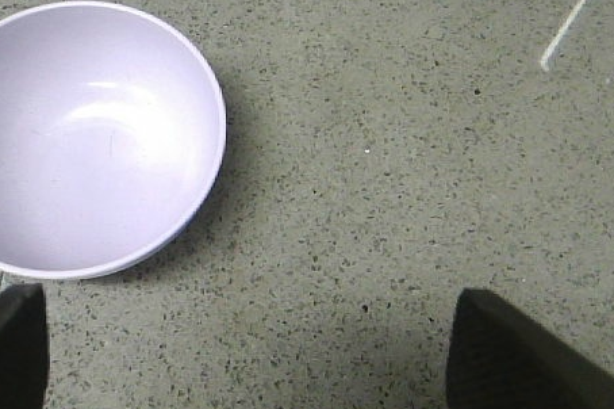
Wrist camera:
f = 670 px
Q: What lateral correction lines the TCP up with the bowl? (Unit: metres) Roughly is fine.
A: Looks like 0.09m left.
